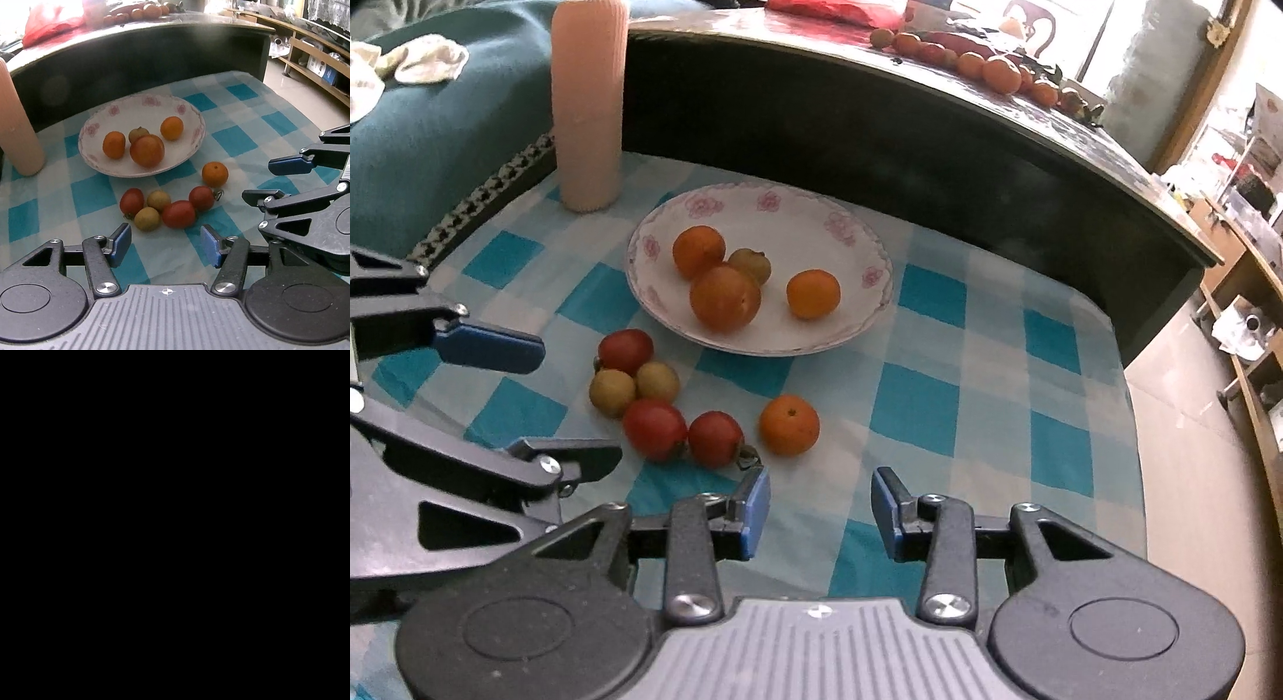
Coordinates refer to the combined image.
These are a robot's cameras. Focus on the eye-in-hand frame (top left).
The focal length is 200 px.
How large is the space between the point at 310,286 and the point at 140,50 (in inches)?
14.38

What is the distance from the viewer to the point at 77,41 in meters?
0.239

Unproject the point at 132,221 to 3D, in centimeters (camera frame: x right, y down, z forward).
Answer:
(-4.6, 5.0, 21.2)

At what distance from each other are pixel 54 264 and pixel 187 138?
232 millimetres

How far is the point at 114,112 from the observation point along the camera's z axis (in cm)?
30.4

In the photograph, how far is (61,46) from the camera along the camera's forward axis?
240 mm

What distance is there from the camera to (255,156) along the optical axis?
0.875ft

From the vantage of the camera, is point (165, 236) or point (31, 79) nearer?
point (165, 236)

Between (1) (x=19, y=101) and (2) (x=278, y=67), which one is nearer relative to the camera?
(1) (x=19, y=101)

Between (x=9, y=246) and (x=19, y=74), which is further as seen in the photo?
(x=19, y=74)

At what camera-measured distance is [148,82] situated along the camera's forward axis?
0.353 metres

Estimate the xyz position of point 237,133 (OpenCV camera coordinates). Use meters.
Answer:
(0.097, -0.064, 0.297)

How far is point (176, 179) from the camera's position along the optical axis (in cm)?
24.6

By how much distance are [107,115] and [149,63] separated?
124mm

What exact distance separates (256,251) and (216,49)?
0.398 meters

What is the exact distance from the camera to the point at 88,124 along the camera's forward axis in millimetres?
272

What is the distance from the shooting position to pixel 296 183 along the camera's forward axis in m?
0.237
